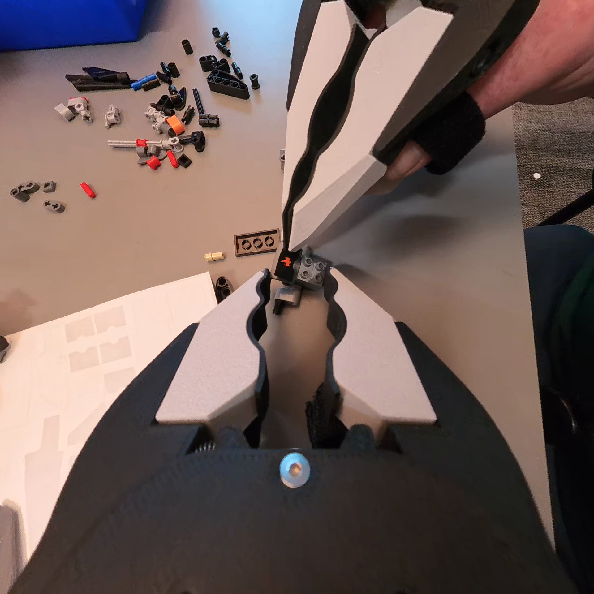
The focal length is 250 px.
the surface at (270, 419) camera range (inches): 5.6
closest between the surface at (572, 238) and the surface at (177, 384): surface at (177, 384)
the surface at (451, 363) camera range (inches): 5.7
